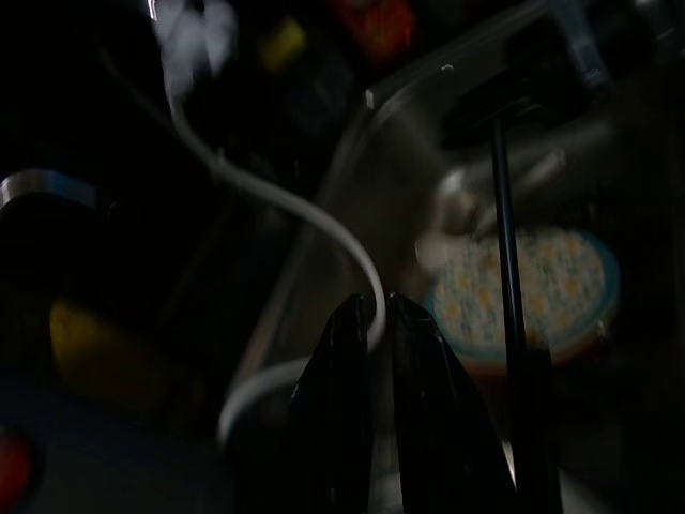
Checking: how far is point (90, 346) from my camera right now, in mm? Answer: ~411mm.
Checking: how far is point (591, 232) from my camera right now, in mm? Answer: ~422mm.
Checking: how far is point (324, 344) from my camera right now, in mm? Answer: ~89mm.
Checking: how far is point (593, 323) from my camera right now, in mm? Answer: ~352mm.
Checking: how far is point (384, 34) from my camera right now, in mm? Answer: ~633mm.
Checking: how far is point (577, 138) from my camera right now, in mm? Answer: ~516mm.
